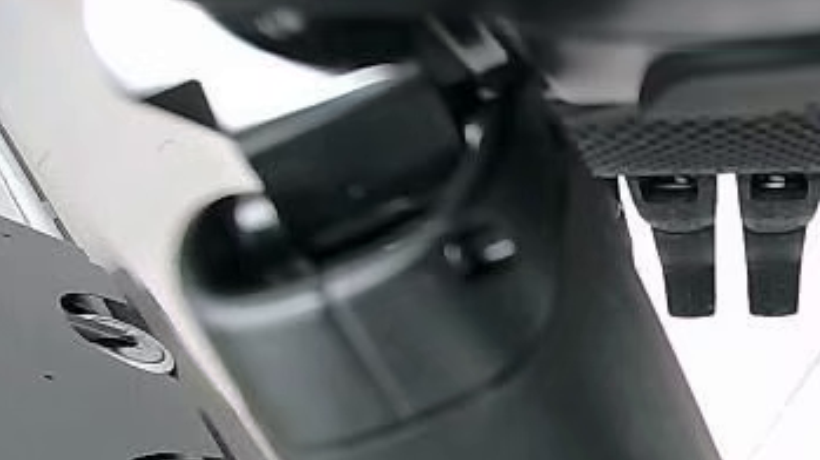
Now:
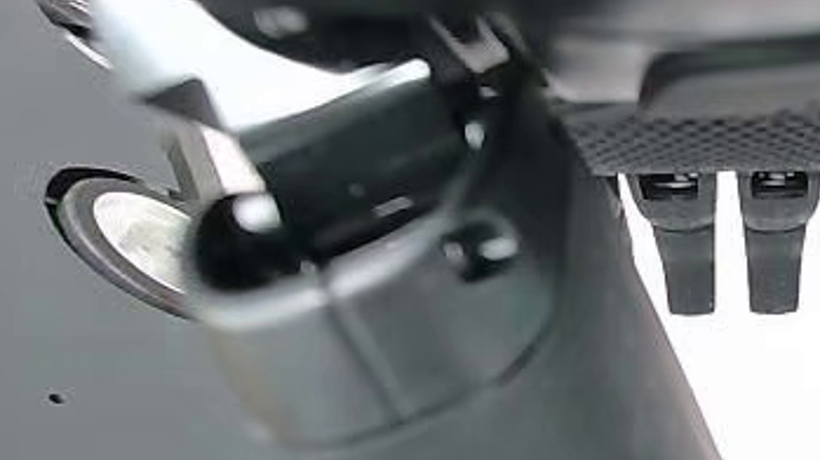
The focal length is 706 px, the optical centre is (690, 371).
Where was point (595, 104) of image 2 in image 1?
on the gripper
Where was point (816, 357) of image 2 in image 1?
[807, 332]
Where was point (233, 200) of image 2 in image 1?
on the gripper
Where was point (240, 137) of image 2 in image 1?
on the gripper
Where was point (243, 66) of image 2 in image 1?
on the gripper
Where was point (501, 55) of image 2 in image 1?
on the gripper
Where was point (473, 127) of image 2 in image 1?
on the gripper
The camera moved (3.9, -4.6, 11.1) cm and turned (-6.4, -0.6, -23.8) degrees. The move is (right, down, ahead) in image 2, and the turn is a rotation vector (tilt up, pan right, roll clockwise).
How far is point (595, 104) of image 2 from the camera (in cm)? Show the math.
In image 1: it moves with the camera, so can't triangulate
Estimated depth ≈ 6.3 cm
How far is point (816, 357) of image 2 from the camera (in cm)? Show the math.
In image 1: (807, 332)
Lens distortion: small
With the camera's turn undone = (807, 332) rotated by (6.4, 0.6, 23.8) degrees = (838, 307)
Parallax in y = 307 − 357 = -50 px
Pixels from centre = 307 − 371 = -64 px
Depth = (focal length × move down − pixels from centre × move ahead) ÷ parallax = (706 × (-4.6) − (-64) × 11.1) ÷ (-50) = (-3247.6 − (-710.4)) ÷ (-50) = -2537.2 ÷ (-50) = 50.7 cm
